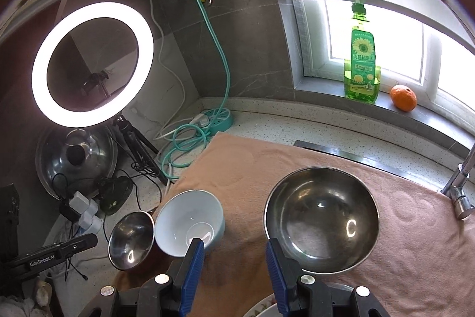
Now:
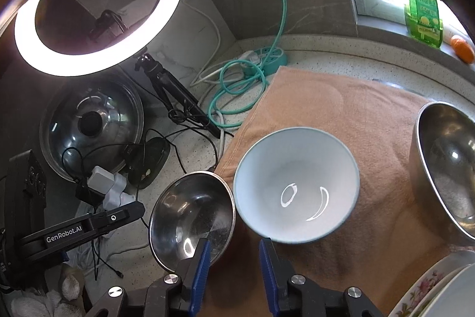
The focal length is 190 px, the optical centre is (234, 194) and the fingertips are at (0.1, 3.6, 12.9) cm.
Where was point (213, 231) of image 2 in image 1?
[146, 249]
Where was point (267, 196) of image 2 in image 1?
[177, 231]
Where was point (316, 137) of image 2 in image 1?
[208, 198]
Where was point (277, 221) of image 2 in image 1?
[182, 247]
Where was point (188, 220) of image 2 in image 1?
[133, 240]
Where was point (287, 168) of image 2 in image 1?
[192, 214]
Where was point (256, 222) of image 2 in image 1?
[164, 245]
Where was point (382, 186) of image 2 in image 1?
[258, 230]
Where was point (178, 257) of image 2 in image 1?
[124, 262]
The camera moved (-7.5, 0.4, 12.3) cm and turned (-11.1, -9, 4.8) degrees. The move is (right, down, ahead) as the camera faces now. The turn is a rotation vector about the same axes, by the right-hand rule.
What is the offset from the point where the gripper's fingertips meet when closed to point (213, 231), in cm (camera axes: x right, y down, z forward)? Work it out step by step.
Match in image 1: (146, 249)
Lens distortion: too large to triangulate
Depth by eye ≈ 19.9 cm
Right of the camera = (x - centre x) · depth / focal length = (213 - 234) · 19.9 / 190 = -2.2 cm
Down from the camera = (y - centre y) · depth / focal length = (231 - 194) · 19.9 / 190 = 3.9 cm
Offset = (right, down, depth) - fingertips = (-2.2, 3.9, 19.9) - (0.1, 3.6, 12.9) = (-2.3, 0.3, 7.0) cm
Would closing now pinch that exact spot? no
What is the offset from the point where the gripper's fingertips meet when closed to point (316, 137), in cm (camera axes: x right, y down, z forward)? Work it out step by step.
Match in image 1: (208, 198)
Lens distortion: too large to triangulate
Depth by eye ≈ 16.1 cm
Right of the camera ≈ 7.7 cm
Down from the camera ≈ -5.3 cm
Offset = (right, down, depth) - fingertips = (7.7, -5.3, 16.1) - (0.1, 3.6, 12.9) = (7.6, -8.9, 3.2) cm
Would closing now pinch that exact spot? no
